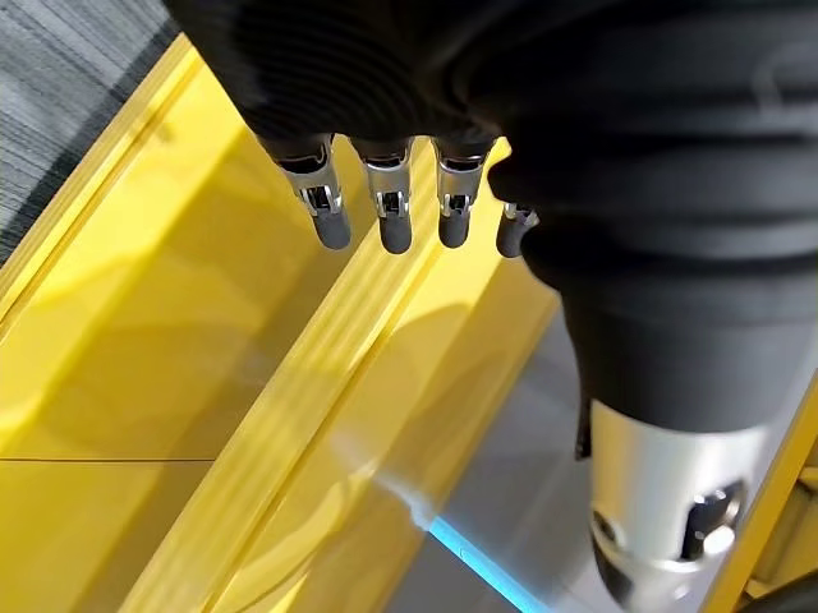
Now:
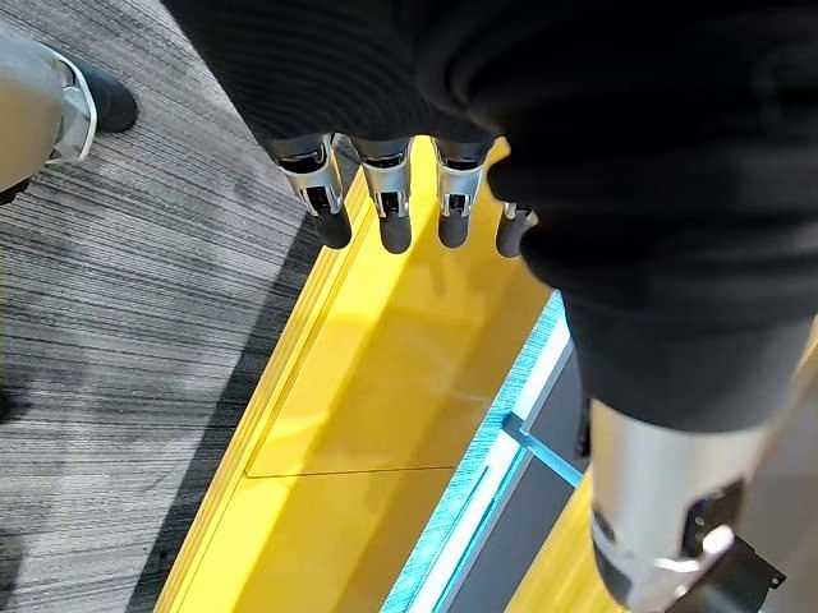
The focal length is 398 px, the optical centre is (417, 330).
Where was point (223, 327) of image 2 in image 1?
out of view
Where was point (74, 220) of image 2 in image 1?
out of view
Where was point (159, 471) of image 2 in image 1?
out of view
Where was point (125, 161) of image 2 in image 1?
out of view
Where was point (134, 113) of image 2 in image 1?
out of view
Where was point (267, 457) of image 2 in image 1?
out of view
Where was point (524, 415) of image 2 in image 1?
hidden
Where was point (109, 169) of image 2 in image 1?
out of view
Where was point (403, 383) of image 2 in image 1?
[166, 360]
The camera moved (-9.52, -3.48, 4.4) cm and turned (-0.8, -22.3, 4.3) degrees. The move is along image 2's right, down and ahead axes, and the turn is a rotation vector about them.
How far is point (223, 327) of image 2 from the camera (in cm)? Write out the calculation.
Same point in image 1: out of view, so can't triangulate
Depth: about 70.1 cm
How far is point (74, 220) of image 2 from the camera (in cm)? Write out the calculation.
Same point in image 1: out of view, so can't triangulate
Depth: about 52.4 cm
